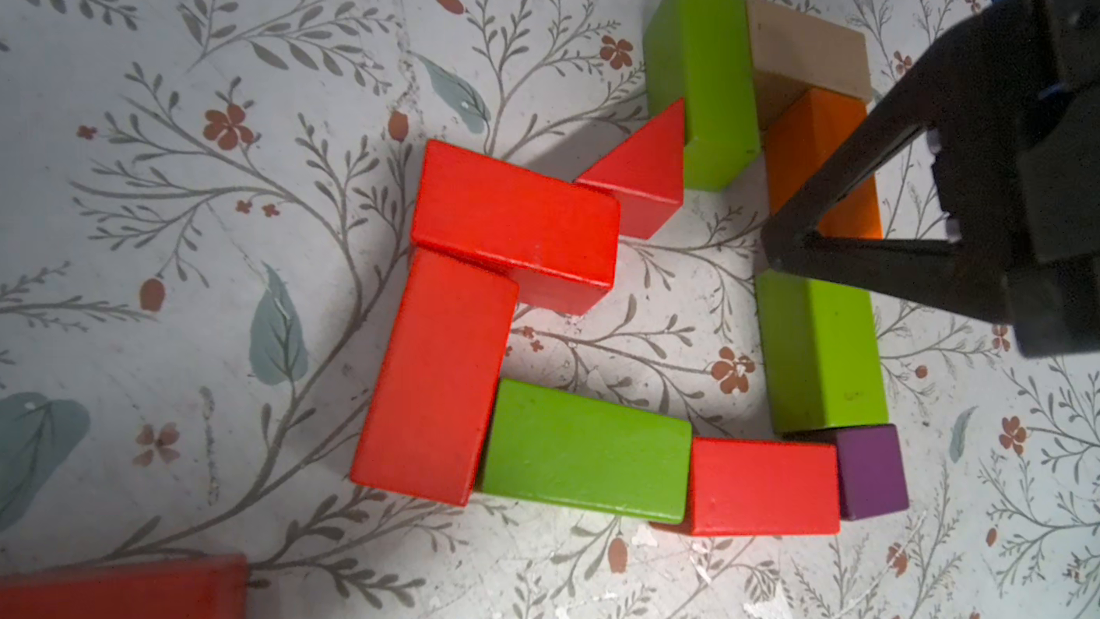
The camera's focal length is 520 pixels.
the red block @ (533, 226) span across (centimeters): 3.0
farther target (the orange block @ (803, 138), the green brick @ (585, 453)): orange block
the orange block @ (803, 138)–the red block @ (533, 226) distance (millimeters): 125
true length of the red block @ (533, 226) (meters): 0.058
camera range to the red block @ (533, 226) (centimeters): 15.1
